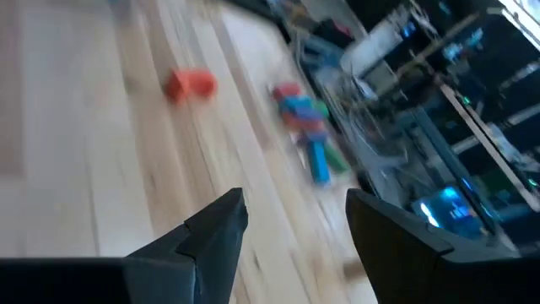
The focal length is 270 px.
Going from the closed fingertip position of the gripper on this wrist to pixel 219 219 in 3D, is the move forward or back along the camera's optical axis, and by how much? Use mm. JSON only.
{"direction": "back", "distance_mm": 32}

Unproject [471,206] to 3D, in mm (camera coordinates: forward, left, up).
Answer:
(2367, -1693, -464)

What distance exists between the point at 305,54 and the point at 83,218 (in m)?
0.450

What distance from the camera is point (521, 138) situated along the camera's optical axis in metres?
2.855

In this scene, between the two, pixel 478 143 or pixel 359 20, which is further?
pixel 359 20

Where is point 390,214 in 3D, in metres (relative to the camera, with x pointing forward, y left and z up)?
(0.082, -0.034, -0.018)

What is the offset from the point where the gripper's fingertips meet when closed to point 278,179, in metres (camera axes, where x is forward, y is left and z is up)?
(0.291, 0.008, -0.020)

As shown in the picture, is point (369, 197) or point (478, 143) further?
point (478, 143)

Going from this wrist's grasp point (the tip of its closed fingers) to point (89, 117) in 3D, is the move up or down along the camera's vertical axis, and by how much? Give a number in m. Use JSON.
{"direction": "up", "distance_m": 0.053}

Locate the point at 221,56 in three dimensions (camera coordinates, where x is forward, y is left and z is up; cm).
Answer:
(47.7, 9.5, 16.8)

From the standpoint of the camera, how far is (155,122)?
0.318 meters

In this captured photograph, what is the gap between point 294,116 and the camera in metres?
0.475

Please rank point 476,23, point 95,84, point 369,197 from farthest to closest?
point 476,23 > point 95,84 > point 369,197

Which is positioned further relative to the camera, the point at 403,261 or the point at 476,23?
the point at 476,23

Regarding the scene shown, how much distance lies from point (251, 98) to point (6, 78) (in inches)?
11.83

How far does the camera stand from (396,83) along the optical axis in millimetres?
3063

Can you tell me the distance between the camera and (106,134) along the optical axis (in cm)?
27.2

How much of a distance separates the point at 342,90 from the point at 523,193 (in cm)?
203.3

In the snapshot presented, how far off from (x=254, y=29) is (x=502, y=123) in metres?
3.394

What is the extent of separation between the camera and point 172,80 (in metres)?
0.341

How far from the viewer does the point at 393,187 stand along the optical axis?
2754 millimetres

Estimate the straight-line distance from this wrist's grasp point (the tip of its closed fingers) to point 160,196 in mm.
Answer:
209

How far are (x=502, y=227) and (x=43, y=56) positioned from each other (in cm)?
335.9

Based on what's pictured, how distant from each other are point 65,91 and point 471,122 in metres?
2.989

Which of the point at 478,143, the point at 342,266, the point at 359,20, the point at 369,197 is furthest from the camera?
the point at 359,20

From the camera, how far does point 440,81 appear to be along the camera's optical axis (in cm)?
284.8

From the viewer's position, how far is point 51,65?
0.274 m
